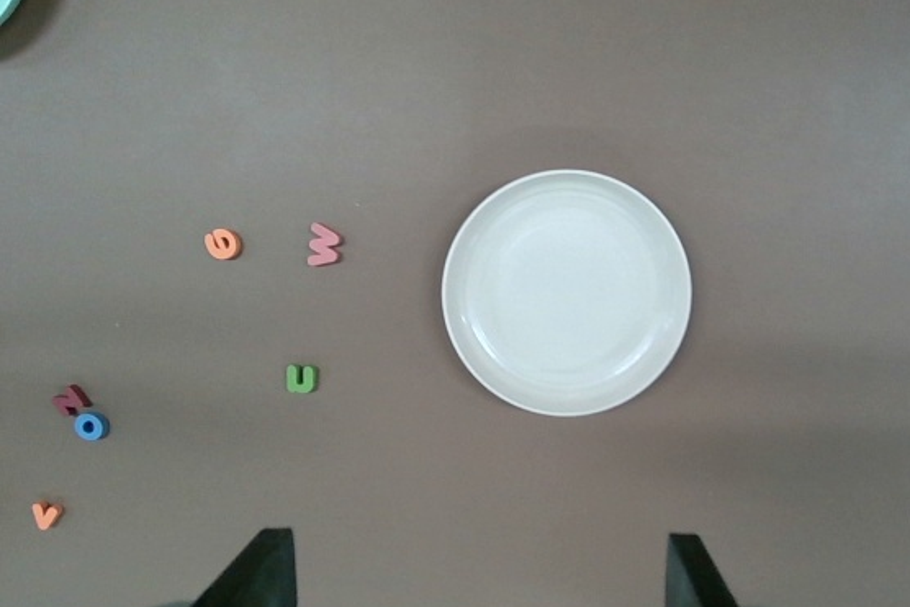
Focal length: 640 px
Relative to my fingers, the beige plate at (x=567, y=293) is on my right.
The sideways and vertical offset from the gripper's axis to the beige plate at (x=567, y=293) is 4.7 centimeters right and 3.7 centimeters up.
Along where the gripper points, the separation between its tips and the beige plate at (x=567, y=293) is 36.6 centimeters.
